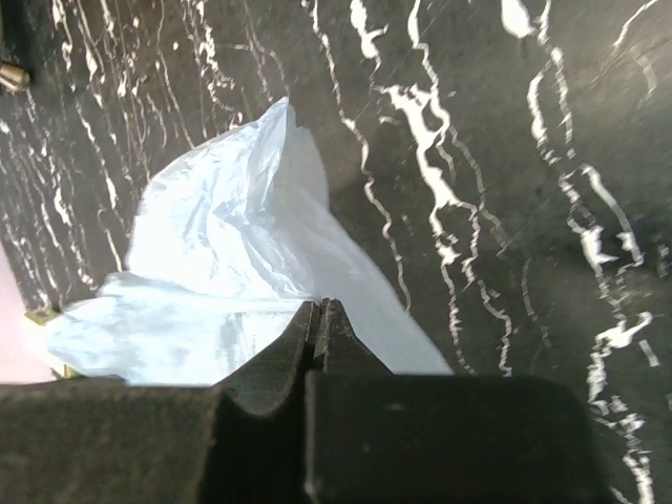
So how far away from us is pixel column 528, row 343 in this picture? Tell me briefly.
Answer:
From the viewpoint of this photo, pixel column 528, row 343 is 21.1 cm away.
From the camera's point of view, is pixel column 366, row 106 more than 11 cm away? True or false?
Answer:
True
need distance pixel column 528, row 343 to pixel column 366, row 106
Tell me briefly.
Answer:
Between pixel column 528, row 343 and pixel column 366, row 106, the distance is 14.0 cm.
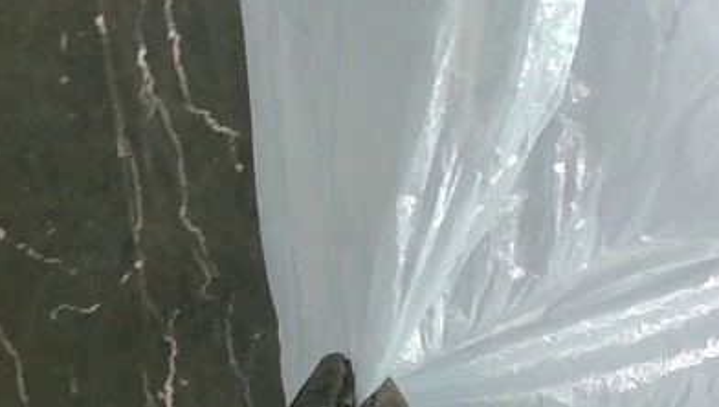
So how far away from us is pixel column 66, row 160 in this picture? Tell me briefly.
Answer:
From the viewpoint of this photo, pixel column 66, row 160 is 18.5 cm away.
From the camera's point of view, is pixel column 66, row 252 more than 30 cm away? True or false?
Answer:
False
need distance pixel column 30, row 61 to pixel column 232, row 103
Tell me briefly.
Answer:
Between pixel column 30, row 61 and pixel column 232, row 103, the distance is 6.7 cm.
